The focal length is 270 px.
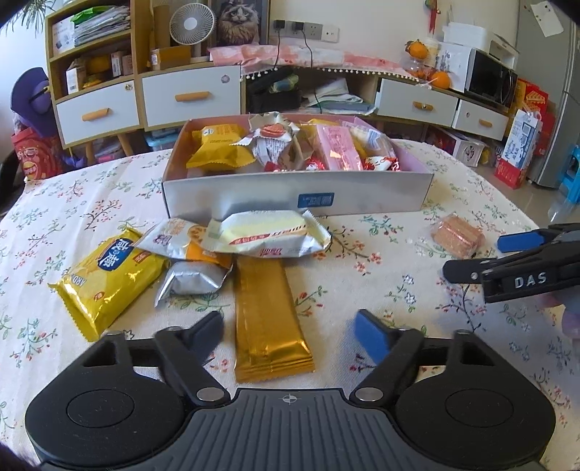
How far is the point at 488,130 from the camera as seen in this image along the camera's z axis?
44.14 inches

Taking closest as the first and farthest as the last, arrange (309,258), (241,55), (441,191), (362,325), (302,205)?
(362,325)
(309,258)
(302,205)
(441,191)
(241,55)

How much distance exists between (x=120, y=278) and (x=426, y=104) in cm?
131.4

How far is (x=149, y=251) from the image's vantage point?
0.170 meters

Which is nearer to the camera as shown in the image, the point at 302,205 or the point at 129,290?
the point at 129,290

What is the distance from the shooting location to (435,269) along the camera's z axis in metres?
0.201

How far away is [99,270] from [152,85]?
918 millimetres

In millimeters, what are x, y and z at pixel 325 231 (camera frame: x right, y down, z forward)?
(24, -14, 191)

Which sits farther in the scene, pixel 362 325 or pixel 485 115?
pixel 485 115

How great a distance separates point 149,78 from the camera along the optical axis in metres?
0.721

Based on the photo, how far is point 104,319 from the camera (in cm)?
14.0

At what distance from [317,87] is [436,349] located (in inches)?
45.02

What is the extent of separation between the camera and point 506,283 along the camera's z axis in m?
0.117

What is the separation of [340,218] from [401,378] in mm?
189

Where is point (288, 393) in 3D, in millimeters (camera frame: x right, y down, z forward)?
(-1, 36, 61)

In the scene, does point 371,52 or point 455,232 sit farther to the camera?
point 371,52

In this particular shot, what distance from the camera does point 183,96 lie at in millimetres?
803

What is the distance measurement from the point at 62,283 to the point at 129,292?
0.059 m

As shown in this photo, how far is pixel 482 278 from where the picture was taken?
14.0 centimetres

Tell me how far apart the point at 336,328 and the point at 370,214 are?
0.134 meters

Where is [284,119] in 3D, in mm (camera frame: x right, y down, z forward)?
(-8, -160, 305)

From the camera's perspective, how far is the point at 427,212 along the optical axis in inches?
10.47

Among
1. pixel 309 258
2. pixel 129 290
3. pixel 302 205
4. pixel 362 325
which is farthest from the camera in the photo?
pixel 302 205
